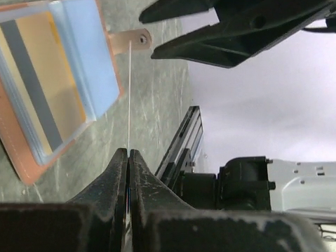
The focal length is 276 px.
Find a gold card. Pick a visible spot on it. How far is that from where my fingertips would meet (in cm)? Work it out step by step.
Where the fingertips would meet: at (134, 156), depth ≈ 14.9 cm
Gold card: at (38, 71), depth ≈ 17.7 cm
Forward = object depth − fingertip depth = 17.7 − 14.9 = 2.8 cm
Right of the fingertips ≈ -6.2 cm
Down from the fingertips ≈ -5.1 cm
Distance = √(forward² + right² + down²) = √(2.8² + (-6.2)² + (-5.1)²) = 8.5 cm
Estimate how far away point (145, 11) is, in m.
0.220
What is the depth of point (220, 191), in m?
0.426
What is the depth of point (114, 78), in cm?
27.6
